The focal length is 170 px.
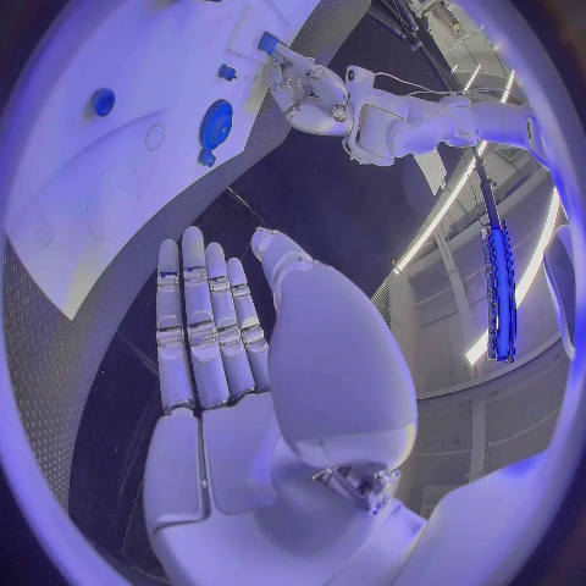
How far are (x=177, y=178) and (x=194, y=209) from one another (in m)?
0.107

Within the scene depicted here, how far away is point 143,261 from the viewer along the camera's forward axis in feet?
0.620

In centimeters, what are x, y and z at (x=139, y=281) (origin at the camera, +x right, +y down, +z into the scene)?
(-23.3, -1.3, 19.8)

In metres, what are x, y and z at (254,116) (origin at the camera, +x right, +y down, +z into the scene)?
(-0.063, -0.274, 0.247)

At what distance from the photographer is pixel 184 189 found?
208 millimetres

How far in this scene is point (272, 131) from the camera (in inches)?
15.28

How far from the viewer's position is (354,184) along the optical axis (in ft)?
2.356

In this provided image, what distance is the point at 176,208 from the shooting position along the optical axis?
210mm

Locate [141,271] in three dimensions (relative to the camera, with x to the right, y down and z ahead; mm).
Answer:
(-223, -25, 192)

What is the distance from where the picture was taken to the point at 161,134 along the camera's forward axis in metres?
0.103

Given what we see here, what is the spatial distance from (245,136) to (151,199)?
0.744 ft

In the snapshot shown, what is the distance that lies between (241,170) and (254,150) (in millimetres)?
57

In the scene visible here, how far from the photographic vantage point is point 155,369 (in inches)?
19.33

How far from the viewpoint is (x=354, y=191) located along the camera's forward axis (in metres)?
0.721

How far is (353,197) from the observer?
28.66 inches
